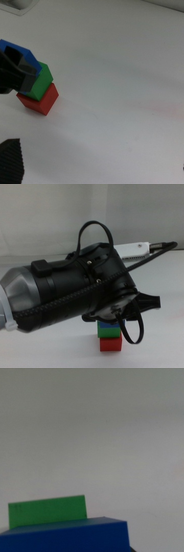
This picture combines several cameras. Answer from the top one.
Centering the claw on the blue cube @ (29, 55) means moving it 10.6 cm left and 0.7 cm up.
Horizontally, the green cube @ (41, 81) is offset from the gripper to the left.
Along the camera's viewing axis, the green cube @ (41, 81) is 40.0 cm out.
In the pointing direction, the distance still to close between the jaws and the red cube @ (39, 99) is 28.8 cm.
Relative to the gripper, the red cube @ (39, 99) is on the left.
